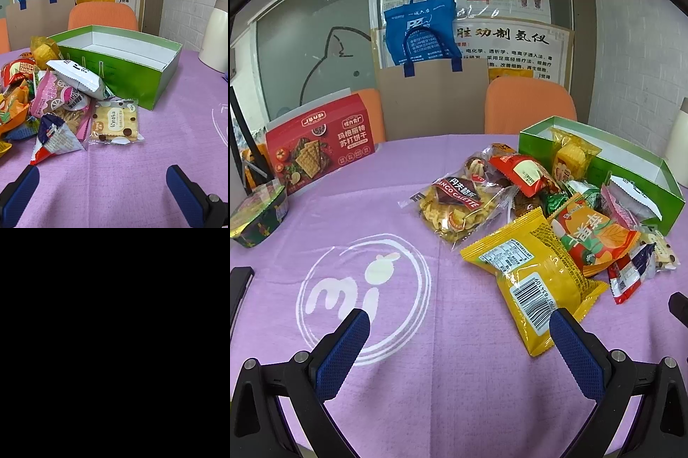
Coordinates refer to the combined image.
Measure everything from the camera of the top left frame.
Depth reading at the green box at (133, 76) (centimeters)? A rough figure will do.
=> 19 centimeters or so.
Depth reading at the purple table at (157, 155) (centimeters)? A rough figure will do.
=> 16 centimeters or so.
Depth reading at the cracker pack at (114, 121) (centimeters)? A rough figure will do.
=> 18 centimeters or so.
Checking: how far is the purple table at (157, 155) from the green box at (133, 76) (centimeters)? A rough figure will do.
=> It comes to 11 centimeters.
